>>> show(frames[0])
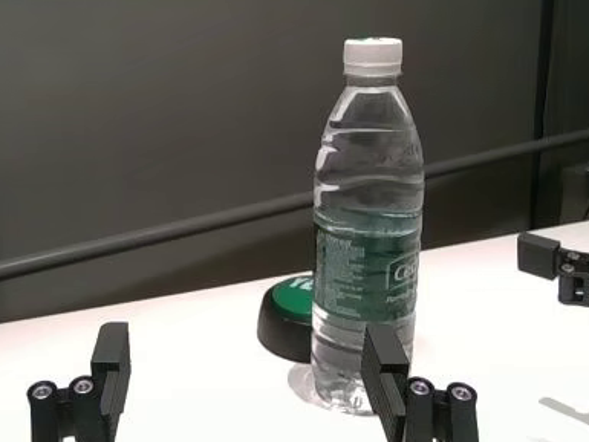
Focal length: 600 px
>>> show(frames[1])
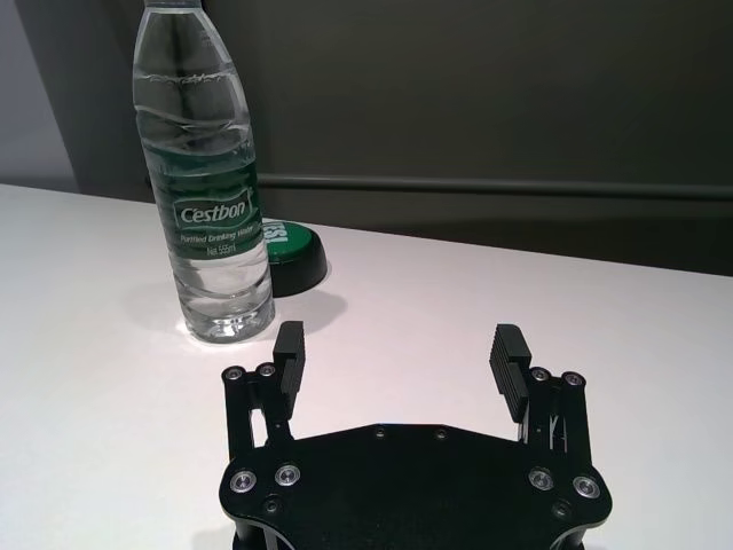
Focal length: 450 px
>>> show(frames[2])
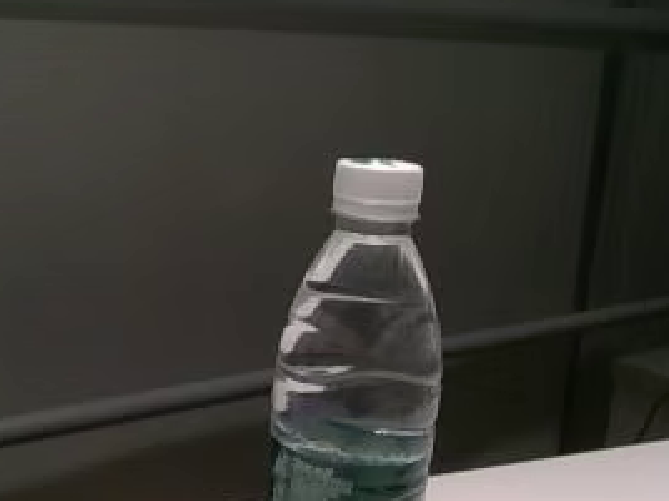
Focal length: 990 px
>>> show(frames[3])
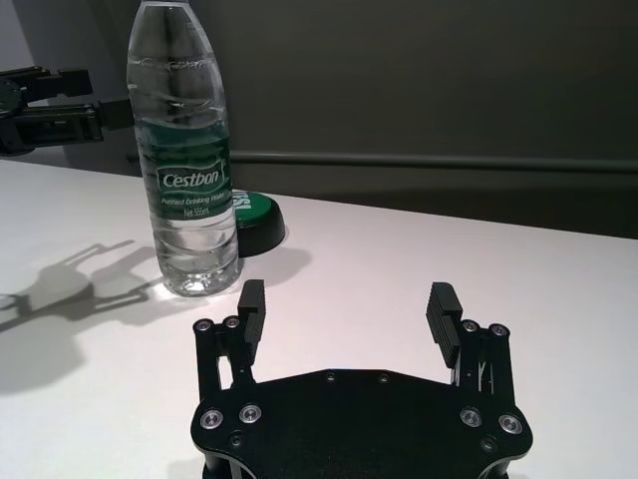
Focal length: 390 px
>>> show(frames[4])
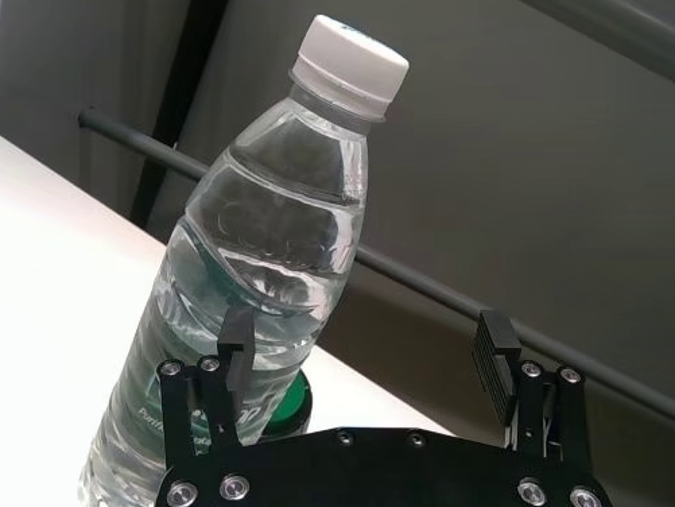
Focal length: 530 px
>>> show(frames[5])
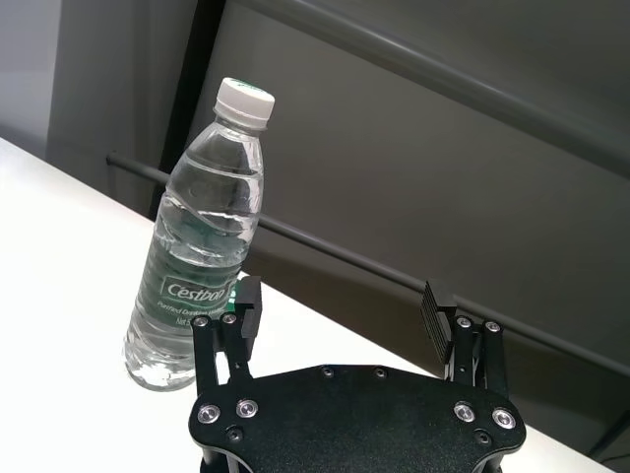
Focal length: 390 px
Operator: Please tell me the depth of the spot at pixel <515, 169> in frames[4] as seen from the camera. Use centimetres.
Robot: 74.8
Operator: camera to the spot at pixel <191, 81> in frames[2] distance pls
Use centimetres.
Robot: 101.4
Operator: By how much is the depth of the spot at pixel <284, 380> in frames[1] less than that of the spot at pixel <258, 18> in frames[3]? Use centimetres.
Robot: 63.1
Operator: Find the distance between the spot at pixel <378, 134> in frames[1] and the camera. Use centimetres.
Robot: 85.3
